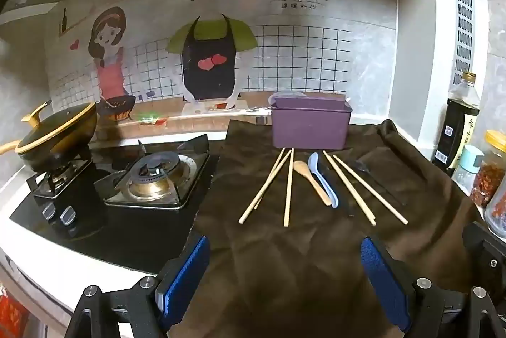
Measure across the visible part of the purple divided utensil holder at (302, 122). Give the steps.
True size ≈ 17.9 cm
Edges: (272, 121), (348, 124)
Apparent size = √((348 − 272)² + (124 − 121)²) = 76 px
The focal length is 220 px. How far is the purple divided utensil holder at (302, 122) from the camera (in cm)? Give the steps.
Distance from the camera = focal length × true size / apparent size = 220 × 17.9 / 76 = 51.8 cm
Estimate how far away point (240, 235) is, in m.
0.299
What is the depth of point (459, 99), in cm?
39.7
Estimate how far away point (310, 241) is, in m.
0.294
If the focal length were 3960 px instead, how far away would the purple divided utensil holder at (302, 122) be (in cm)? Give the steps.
Distance from the camera = focal length × true size / apparent size = 3960 × 17.9 / 76 = 932.7 cm
